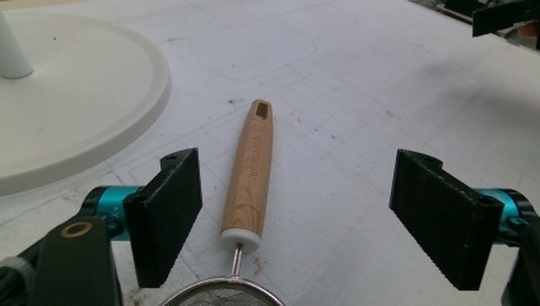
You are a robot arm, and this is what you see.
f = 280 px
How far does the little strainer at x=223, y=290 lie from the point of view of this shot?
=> It's 12.6 centimetres away.
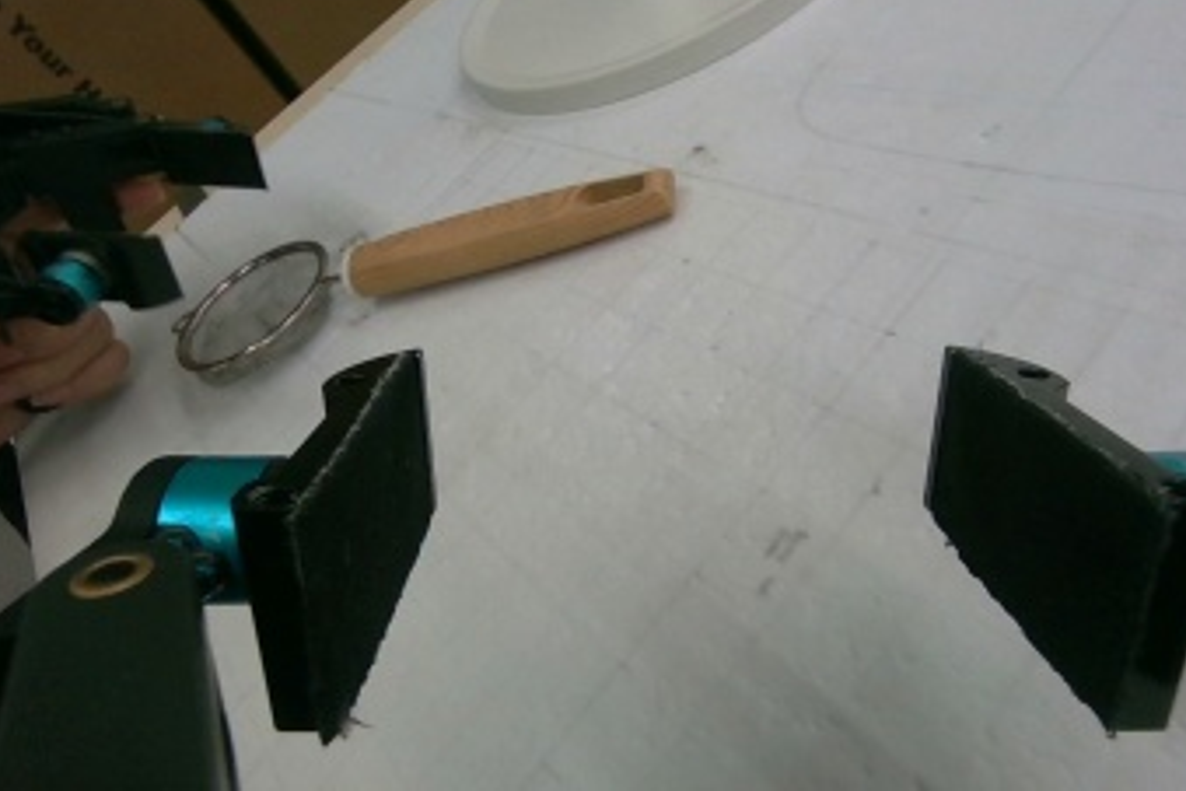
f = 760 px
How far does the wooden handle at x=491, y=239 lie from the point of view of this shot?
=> It's 24.8 centimetres away.
